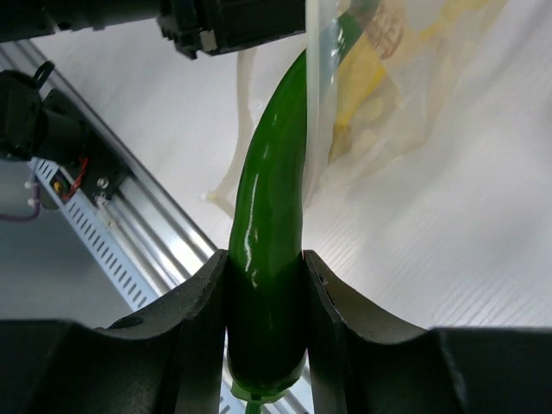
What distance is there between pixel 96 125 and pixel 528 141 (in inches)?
19.46

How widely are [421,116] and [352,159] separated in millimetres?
73

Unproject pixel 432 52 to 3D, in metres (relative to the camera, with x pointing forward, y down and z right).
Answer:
(0.308, -0.145, 0.144)

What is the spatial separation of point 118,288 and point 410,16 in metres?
0.44

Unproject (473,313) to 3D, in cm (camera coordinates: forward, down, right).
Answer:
(27.9, 8.6, 16.4)

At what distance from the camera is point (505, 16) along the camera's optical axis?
0.29 metres

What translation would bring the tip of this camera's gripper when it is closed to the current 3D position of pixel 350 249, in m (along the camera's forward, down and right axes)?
(0.172, 0.018, 0.075)

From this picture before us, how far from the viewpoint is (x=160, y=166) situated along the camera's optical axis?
41.4cm

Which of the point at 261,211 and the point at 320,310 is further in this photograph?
the point at 261,211

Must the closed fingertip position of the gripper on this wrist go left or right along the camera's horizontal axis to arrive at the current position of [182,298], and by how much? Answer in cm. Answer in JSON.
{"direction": "left", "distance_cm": 2.1}

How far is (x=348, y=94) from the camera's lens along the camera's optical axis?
1.063ft

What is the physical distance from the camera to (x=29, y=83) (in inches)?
14.51

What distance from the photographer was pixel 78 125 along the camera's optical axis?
0.44m

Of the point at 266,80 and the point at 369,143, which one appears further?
the point at 266,80

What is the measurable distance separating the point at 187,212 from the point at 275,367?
30.3 cm

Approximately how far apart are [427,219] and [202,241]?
23.4cm

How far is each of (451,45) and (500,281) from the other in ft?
0.70

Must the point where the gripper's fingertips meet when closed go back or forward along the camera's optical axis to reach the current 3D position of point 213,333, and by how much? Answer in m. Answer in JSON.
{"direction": "back", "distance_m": 0.051}

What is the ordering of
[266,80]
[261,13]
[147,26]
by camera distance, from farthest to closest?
[147,26], [266,80], [261,13]

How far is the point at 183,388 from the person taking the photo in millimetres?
67

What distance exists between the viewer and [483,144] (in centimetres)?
28.9

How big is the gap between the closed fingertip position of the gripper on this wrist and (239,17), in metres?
0.14

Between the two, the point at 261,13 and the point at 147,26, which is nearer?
the point at 261,13

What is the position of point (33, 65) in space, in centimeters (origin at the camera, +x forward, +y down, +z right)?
(52.7, -22.9, -38.3)

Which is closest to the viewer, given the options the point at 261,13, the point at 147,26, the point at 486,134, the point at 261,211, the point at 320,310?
the point at 320,310

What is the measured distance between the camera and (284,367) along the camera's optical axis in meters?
0.11

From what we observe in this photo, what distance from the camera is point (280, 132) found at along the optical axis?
5.46 inches
